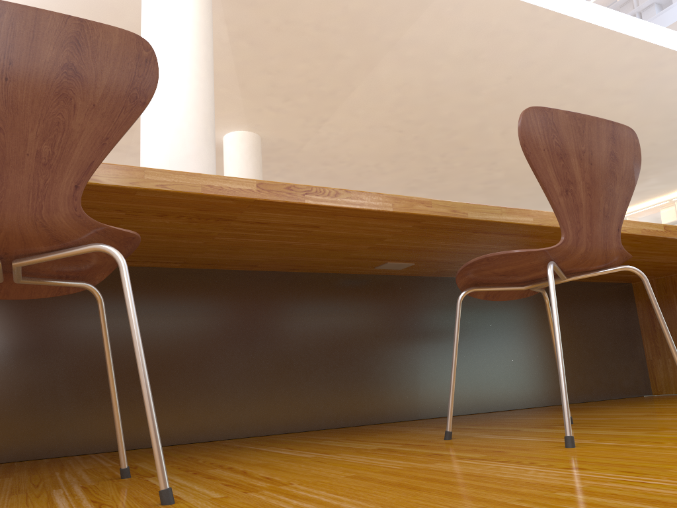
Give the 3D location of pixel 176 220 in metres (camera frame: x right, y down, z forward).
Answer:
(-0.39, -0.08, 1.43)

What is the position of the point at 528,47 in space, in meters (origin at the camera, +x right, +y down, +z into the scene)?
(1.73, -1.88, 5.35)

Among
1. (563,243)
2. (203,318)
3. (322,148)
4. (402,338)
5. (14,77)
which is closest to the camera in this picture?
(14,77)

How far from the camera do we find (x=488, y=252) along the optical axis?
203cm

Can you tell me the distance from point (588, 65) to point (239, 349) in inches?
198

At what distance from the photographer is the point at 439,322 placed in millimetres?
2373

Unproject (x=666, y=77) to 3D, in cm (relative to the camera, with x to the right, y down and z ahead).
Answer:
(326, -175, 582)

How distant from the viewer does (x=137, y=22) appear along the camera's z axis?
15.2ft

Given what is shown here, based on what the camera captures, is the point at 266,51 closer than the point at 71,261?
No

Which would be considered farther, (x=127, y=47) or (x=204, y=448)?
(x=204, y=448)

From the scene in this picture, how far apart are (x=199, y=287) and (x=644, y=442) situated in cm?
137

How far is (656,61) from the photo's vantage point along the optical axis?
5.56 metres

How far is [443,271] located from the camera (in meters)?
2.32

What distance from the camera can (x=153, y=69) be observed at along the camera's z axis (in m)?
0.92

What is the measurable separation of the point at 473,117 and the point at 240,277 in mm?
5187

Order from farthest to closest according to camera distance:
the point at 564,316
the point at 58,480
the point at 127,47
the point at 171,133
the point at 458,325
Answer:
1. the point at 171,133
2. the point at 564,316
3. the point at 458,325
4. the point at 58,480
5. the point at 127,47

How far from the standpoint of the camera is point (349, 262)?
6.66 ft

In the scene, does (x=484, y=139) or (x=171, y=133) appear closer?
(x=171, y=133)

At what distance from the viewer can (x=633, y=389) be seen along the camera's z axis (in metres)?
2.81

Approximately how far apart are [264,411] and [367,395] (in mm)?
404

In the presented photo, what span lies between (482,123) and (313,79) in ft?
7.19

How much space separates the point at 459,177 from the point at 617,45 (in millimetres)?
3113

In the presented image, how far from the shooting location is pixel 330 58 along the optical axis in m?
5.34
